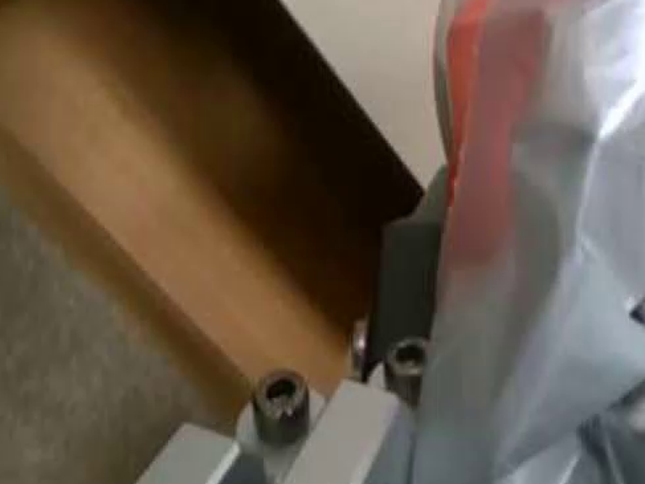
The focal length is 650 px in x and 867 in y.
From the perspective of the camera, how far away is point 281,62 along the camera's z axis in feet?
2.09

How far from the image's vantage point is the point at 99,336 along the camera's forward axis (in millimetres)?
522

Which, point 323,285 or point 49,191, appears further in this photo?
point 323,285

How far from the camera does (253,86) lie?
604mm

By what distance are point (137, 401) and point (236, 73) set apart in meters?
0.23

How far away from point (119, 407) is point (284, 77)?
26.7 centimetres

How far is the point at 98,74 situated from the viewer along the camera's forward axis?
50.1cm

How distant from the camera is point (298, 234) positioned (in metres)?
0.58

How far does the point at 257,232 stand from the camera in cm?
55.2

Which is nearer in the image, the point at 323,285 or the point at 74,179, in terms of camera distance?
the point at 74,179

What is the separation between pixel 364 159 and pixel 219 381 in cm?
24.1

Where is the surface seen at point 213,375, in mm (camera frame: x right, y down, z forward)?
(-80, 76, 515)

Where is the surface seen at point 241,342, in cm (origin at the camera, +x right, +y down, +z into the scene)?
(-5.9, 5.7, 50.9)

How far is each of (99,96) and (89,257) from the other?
0.09 metres

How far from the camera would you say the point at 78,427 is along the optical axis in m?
0.49

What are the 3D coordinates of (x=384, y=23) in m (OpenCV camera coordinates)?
(0.030, -0.078, 0.303)

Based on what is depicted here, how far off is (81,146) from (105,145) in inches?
0.66

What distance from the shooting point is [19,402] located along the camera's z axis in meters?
0.48

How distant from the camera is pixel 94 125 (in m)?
0.49

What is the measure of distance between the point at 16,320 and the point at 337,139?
301mm
